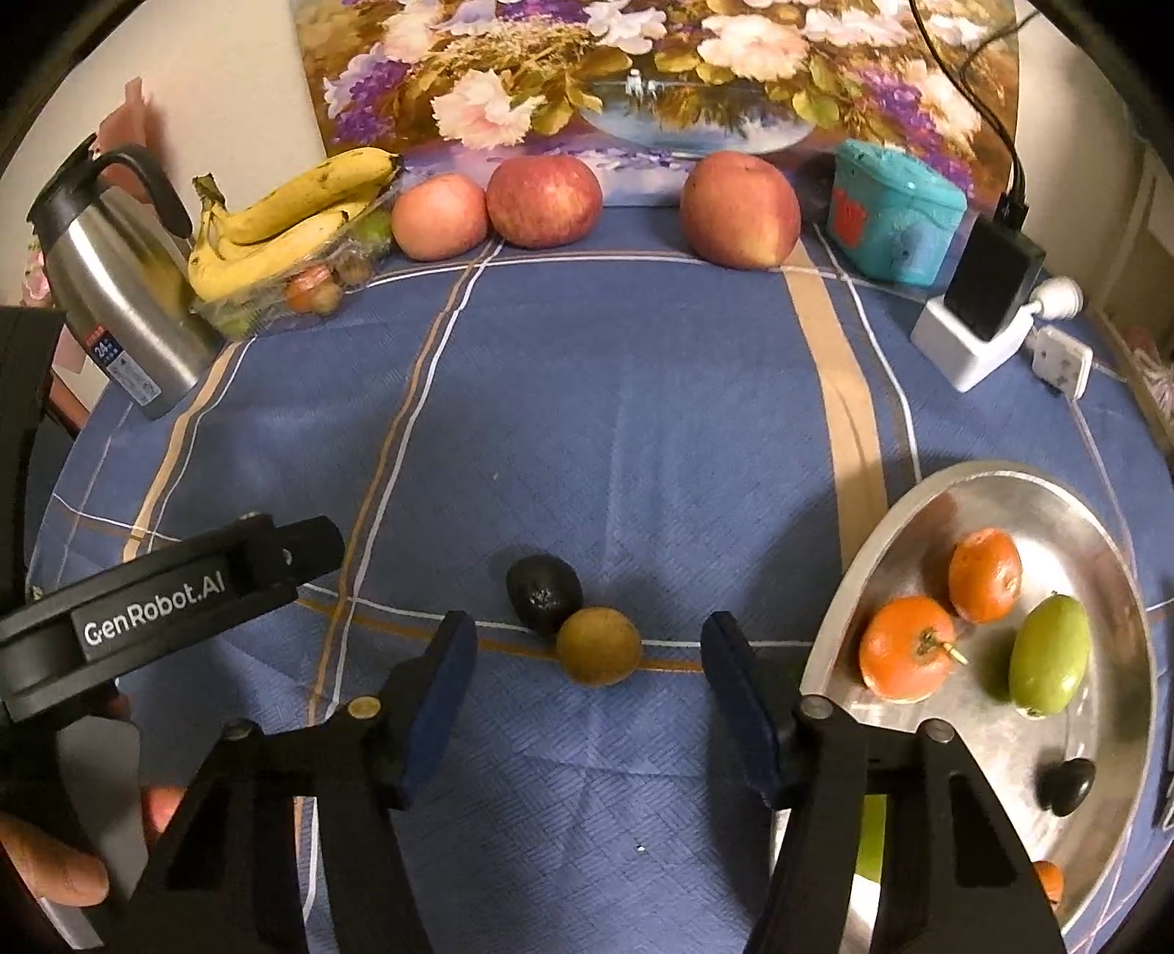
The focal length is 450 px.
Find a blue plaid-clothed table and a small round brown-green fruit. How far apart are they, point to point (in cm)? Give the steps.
Blue plaid-clothed table: pixel (624, 412), depth: about 19.2 cm
Small round brown-green fruit: pixel (599, 644), depth: about 13.1 cm
Difference across the image: about 8.3 cm
Depth difference = 19.2 - 13.1 = 6.1 cm
Distance = sqrt(difference across the image^2 + depth difference^2) = sqrt(8.3^2 + 6.1^2) = 10.3 cm
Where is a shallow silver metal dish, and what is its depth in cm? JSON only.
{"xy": [903, 507], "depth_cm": 12.6}
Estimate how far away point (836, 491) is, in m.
0.16
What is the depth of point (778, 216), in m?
0.20
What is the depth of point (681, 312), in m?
0.22
